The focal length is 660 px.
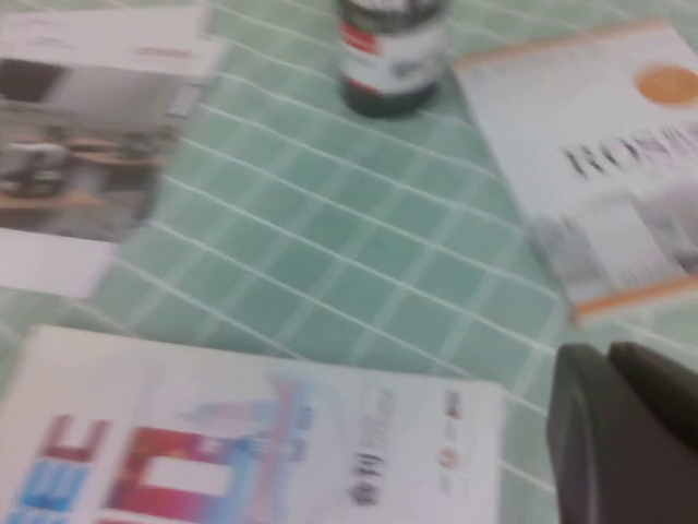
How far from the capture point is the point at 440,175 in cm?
48.4

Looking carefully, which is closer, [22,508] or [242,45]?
[22,508]

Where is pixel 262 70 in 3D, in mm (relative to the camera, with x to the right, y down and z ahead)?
(-68, -173, 575)

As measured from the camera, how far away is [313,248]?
45.3 cm

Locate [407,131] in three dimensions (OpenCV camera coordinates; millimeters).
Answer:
(52, -108, 515)

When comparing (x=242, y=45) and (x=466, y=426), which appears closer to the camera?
(x=466, y=426)

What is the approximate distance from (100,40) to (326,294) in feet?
1.208

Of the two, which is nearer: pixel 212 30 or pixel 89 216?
pixel 89 216

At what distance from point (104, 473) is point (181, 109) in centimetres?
31.0

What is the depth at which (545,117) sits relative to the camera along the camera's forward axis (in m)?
0.487

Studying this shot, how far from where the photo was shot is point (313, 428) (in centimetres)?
36.5

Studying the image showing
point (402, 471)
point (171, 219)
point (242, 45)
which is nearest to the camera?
point (402, 471)

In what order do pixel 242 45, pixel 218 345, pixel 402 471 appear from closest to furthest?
pixel 402 471, pixel 218 345, pixel 242 45

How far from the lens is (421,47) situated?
47.4 centimetres

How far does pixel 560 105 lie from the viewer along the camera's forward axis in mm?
492

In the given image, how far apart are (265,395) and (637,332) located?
223 millimetres

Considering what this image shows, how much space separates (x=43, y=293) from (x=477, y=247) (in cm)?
29.3

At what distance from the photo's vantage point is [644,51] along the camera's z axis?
51.9 centimetres

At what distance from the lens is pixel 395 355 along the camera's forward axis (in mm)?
397

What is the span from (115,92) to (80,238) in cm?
16.4

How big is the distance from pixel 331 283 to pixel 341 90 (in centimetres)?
19.6

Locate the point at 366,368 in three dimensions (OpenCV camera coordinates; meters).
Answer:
(0.016, 0.059, 0.391)

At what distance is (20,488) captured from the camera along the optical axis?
1.177 feet
